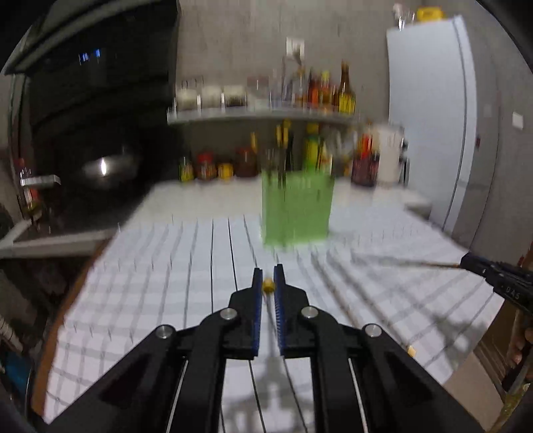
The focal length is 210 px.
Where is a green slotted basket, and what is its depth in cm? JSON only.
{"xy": [296, 211], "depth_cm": 38.8}
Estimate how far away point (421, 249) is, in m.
0.39
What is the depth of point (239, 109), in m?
0.65
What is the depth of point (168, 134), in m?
0.73
